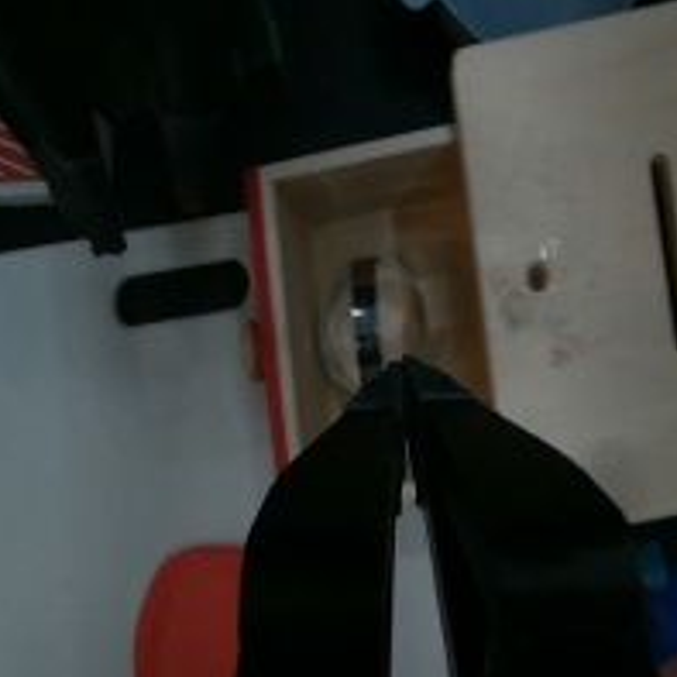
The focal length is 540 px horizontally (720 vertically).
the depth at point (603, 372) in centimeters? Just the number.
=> 19.4
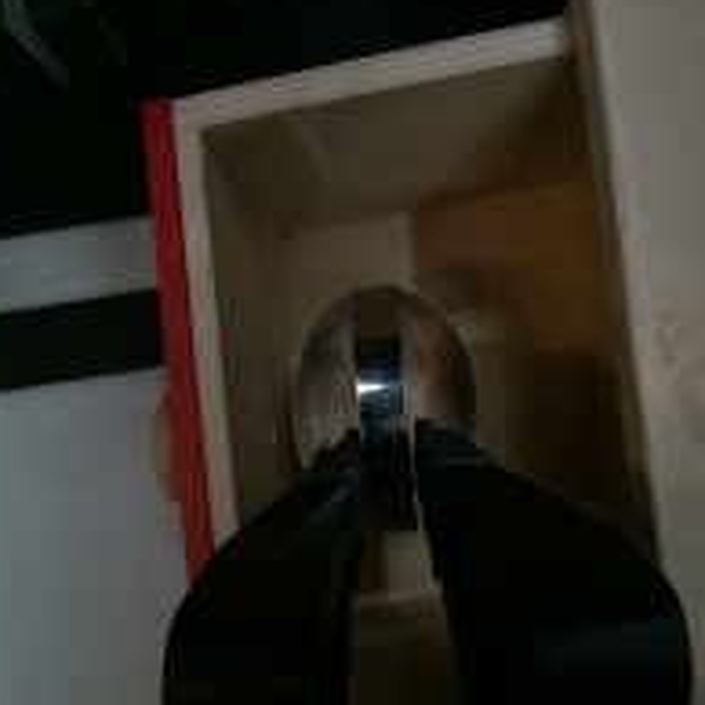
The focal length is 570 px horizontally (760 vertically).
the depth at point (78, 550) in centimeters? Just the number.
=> 21.1
